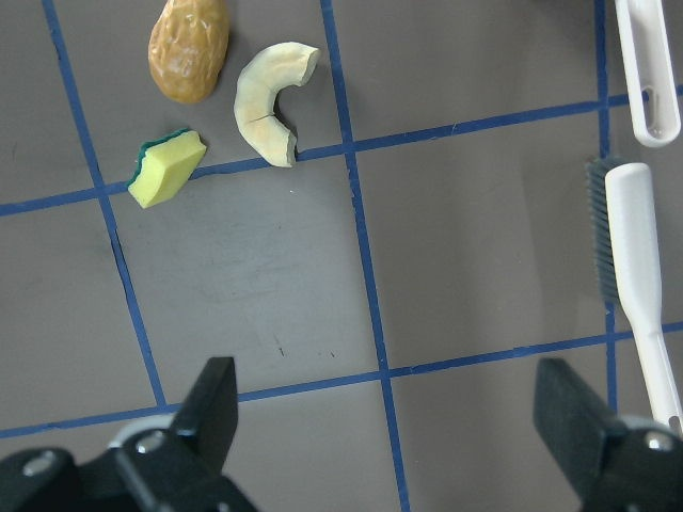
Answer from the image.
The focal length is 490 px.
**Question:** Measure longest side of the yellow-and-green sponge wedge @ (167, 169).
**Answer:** Taking its longest dimension, the yellow-and-green sponge wedge @ (167, 169) measures about 0.079 m.

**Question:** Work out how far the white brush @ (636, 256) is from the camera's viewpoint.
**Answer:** The distance from the camera to the white brush @ (636, 256) is 0.428 m.

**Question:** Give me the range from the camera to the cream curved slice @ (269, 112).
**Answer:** The scene depth at the cream curved slice @ (269, 112) is 0.430 m.

